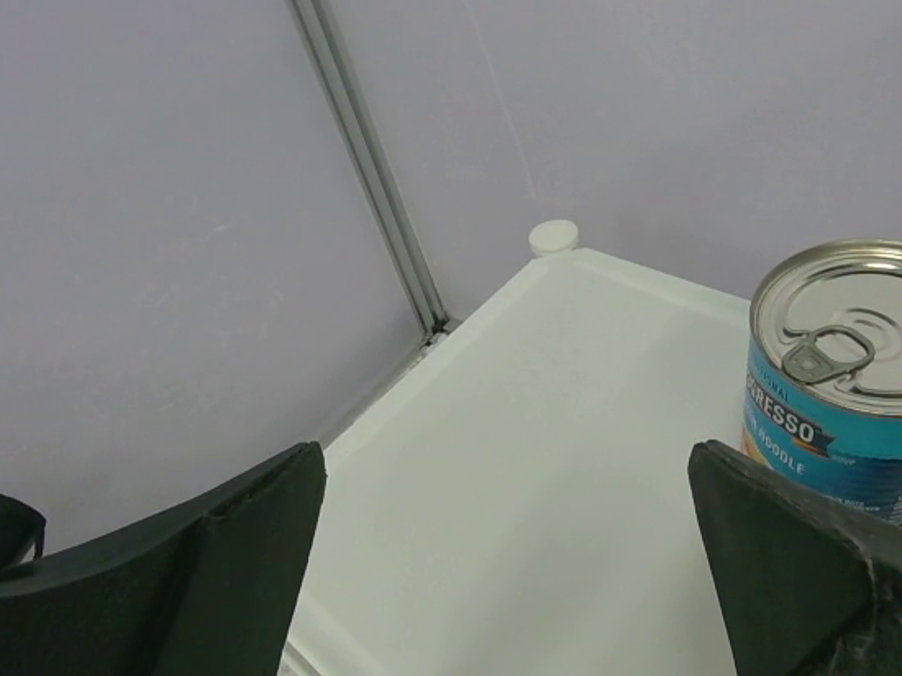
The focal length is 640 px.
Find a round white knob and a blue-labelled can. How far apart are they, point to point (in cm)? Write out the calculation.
Round white knob: pixel (550, 238), depth ≈ 45.4 cm
Blue-labelled can: pixel (886, 345), depth ≈ 21.8 cm
Offset in the image plane ≈ 13.2 cm
Depth offset = 45.4 - 21.8 = 23.6 cm
Straight-line distance = √(offset in the image plane² + depth offset²) = √(13.2² + 23.6²) = 27.0 cm
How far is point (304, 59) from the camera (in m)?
0.664
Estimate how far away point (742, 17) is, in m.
0.412
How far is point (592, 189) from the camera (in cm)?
59.1
